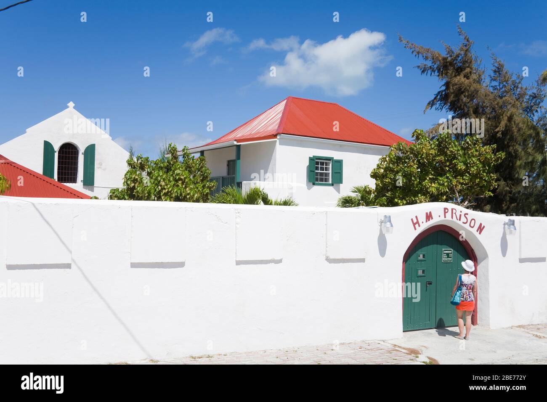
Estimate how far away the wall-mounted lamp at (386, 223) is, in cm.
985.2
